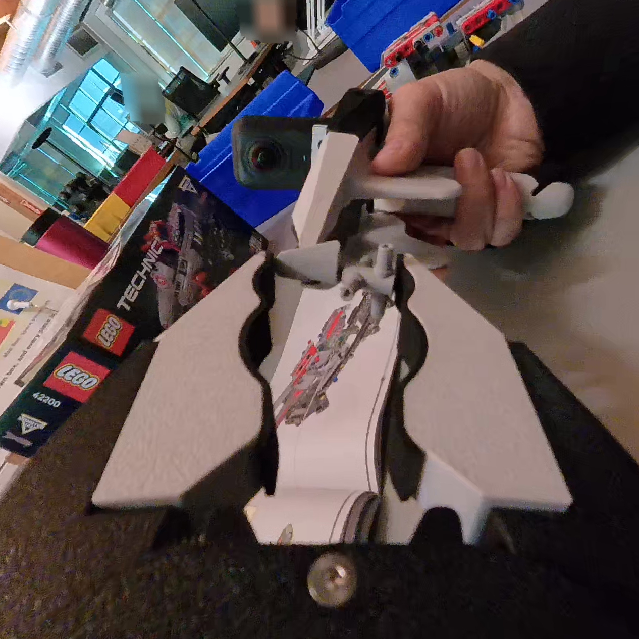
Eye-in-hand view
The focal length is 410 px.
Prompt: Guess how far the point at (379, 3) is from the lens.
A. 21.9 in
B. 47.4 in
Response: A

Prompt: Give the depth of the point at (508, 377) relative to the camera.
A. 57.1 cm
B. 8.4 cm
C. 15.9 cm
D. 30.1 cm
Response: B

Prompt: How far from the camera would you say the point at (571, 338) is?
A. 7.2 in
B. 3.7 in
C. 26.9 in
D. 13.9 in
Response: A

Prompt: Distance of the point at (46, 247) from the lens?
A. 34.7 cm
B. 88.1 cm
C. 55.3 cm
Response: C

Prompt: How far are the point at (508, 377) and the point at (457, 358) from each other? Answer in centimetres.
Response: 1.1 cm

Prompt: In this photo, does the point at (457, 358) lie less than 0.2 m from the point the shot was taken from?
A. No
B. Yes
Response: B

